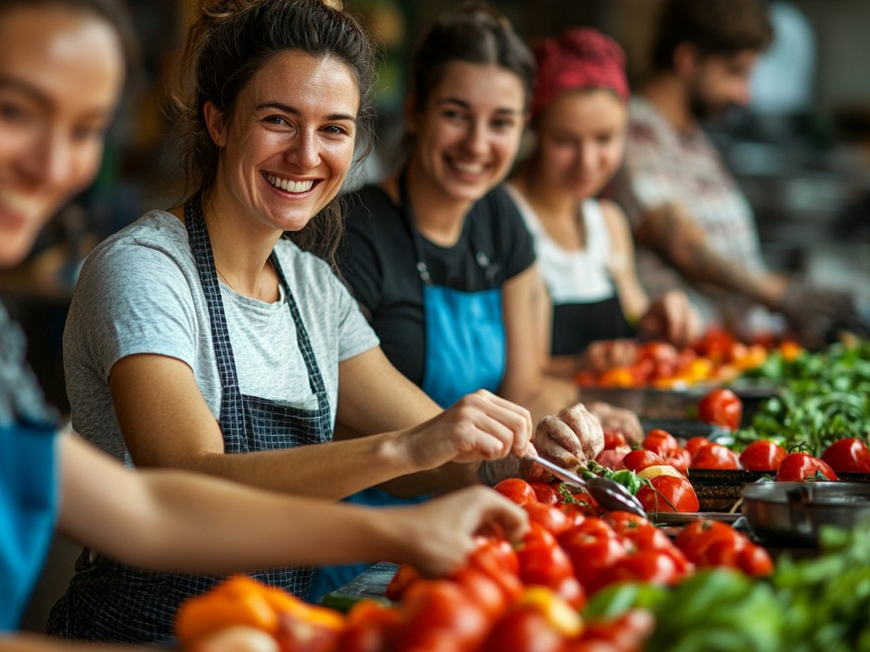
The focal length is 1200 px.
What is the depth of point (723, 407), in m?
3.252
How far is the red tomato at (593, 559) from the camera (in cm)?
172.4
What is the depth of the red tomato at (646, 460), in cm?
239.3
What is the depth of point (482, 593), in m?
1.441
